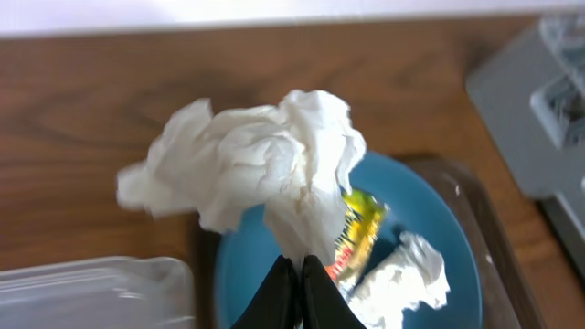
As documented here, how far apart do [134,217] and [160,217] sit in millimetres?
20

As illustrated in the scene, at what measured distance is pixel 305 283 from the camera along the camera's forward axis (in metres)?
0.074

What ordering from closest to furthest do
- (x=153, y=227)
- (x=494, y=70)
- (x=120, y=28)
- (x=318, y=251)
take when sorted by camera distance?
(x=318, y=251) < (x=153, y=227) < (x=120, y=28) < (x=494, y=70)

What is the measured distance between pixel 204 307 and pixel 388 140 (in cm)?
24.4

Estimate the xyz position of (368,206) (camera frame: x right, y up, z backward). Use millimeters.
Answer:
(66, -36, -266)

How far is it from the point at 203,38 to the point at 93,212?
20.9 centimetres

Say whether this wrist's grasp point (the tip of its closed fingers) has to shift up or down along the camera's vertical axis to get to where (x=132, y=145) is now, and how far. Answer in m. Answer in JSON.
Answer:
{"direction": "up", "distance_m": 0.052}

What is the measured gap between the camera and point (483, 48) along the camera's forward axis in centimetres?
42.7

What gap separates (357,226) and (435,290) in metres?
0.076

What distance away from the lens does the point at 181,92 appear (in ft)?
0.977

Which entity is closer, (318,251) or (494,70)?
(318,251)

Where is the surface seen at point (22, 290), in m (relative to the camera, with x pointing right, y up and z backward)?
(-0.193, -0.088, -0.208)

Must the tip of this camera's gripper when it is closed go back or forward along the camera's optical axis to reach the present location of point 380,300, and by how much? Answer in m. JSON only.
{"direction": "forward", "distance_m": 0.136}

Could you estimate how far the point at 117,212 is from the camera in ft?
0.802

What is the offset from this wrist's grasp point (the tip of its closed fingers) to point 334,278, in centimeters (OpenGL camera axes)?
(3.3, -5.9, -14.9)

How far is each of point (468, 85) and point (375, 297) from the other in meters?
0.302

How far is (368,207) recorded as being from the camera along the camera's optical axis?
10.44 inches

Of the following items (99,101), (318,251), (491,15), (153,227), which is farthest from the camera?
(491,15)

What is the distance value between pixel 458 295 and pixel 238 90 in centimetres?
27.5

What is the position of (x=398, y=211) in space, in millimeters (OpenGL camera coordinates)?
(95, -43, -273)

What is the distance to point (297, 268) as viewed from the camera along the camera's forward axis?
9.2 centimetres

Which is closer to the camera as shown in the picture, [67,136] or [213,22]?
[67,136]

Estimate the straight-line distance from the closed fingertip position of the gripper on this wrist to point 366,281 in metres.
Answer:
0.168

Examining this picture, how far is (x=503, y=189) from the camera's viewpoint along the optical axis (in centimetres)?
33.7

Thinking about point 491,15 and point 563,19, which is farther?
point 491,15

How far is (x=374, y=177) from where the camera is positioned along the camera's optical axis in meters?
0.269

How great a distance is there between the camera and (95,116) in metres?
0.270
